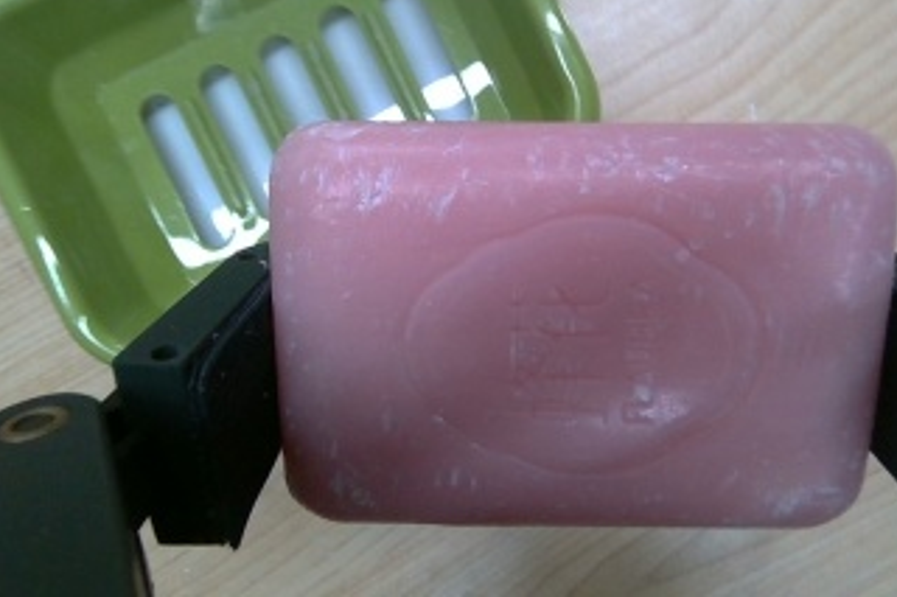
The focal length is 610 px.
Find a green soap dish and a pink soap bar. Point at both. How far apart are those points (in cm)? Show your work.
Green soap dish: pixel (203, 35), depth ≈ 15.5 cm
Pink soap bar: pixel (578, 298), depth ≈ 6.8 cm
Offset across the image ≈ 10.5 cm
Depth offset = 15.5 − 6.8 = 8.7 cm
Straight-line distance = √(offset across the image² + depth offset²) = √(10.5² + 8.7²) = 13.6 cm
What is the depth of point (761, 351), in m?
0.069
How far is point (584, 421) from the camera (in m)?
0.071
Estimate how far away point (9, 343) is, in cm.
17.0
